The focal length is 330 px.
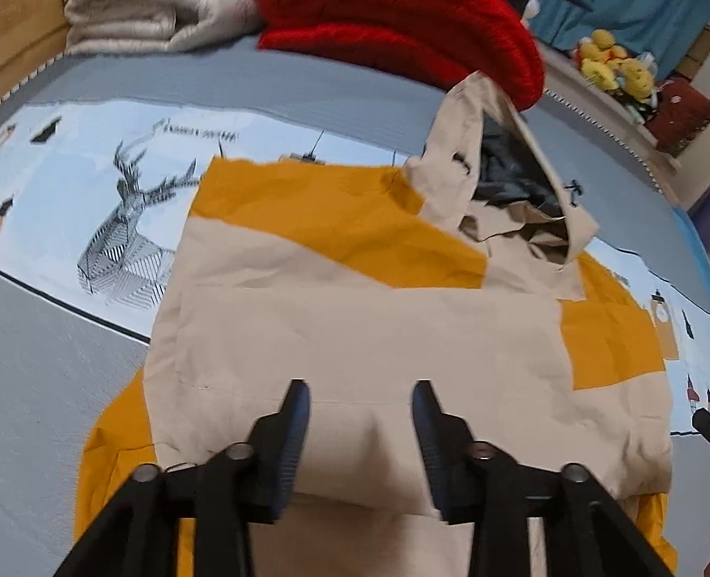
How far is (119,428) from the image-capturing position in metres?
0.153

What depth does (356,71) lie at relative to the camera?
507 millimetres

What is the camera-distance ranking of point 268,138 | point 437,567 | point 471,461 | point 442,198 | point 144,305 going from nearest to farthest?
point 471,461, point 437,567, point 144,305, point 442,198, point 268,138

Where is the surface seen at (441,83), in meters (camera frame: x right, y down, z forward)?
(0.164, -0.399, 0.536)

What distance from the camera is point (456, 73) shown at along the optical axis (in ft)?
1.658

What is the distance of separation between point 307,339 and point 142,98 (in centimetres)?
46.0

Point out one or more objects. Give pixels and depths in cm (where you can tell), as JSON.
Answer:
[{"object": "hooded jacket", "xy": [363, 326], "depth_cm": 23.8}, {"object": "bed", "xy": [17, 368]}, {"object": "hood", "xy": [512, 176], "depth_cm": 36.9}]

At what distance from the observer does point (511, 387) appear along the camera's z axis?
0.244 meters

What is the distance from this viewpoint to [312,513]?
167 mm

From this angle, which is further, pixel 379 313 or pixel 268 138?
pixel 268 138

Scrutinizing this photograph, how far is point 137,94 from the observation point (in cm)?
36.7

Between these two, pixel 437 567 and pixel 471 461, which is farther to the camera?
pixel 437 567

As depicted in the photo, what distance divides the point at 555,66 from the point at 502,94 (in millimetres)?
741

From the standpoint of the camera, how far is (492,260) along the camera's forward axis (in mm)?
287

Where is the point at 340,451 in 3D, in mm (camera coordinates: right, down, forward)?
(-9, 102, 191)

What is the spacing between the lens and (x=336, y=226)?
0.836ft

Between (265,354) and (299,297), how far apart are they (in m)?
0.049

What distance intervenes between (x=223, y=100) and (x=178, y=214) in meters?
0.226
